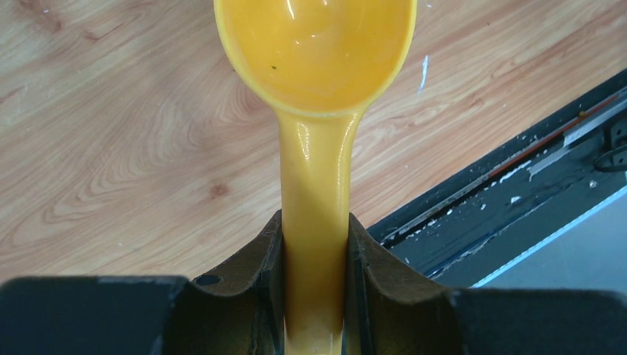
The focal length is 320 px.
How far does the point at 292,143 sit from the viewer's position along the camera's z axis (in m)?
0.10

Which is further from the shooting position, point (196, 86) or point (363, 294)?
point (196, 86)

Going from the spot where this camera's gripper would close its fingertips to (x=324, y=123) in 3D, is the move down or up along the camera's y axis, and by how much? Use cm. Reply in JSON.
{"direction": "up", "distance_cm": 3.5}

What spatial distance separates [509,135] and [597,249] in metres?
0.25

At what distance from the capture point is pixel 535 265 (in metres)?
0.41

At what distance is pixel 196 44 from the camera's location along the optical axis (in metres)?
0.24

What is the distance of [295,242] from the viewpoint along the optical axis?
0.11 m

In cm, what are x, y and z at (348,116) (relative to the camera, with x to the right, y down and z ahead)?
(0.9, -2.0, 9.9)

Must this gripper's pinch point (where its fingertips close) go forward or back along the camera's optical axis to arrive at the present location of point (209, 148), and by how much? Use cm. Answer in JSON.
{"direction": "forward", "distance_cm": 11.4}

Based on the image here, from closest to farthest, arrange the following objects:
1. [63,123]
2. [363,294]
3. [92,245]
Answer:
1. [363,294]
2. [63,123]
3. [92,245]

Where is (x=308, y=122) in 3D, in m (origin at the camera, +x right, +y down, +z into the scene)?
(-0.003, -0.018, 0.098)

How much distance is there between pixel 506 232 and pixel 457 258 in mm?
70

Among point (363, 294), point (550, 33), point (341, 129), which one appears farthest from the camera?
point (550, 33)

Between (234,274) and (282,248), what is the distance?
0.097 ft

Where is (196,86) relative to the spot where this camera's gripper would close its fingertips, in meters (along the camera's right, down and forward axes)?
(-0.093, -0.090, 0.096)

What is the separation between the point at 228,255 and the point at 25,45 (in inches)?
8.43

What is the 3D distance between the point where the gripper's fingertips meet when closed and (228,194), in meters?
0.15

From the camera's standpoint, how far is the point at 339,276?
0.11 meters

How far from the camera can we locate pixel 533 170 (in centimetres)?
36.3

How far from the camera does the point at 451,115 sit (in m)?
0.31

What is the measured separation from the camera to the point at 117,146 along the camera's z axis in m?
0.25

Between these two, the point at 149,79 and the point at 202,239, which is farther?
the point at 202,239

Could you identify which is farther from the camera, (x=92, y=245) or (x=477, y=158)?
(x=477, y=158)

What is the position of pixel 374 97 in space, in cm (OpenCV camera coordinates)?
(1.7, -2.5, 9.7)

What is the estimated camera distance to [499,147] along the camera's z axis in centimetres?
33.9
